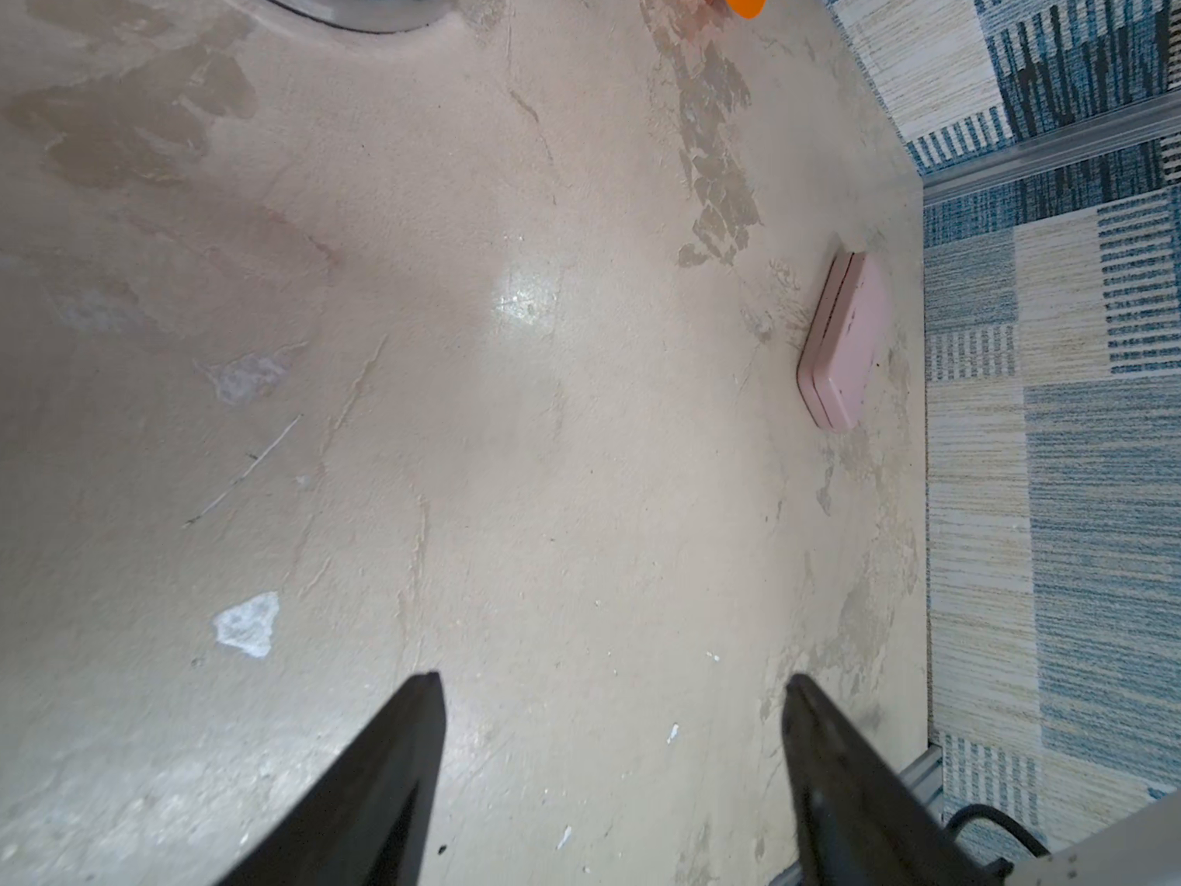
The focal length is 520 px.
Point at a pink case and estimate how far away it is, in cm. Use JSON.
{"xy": [849, 328], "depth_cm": 43.5}
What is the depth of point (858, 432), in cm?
51.8
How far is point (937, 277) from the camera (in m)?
0.770
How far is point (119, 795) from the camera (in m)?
0.135
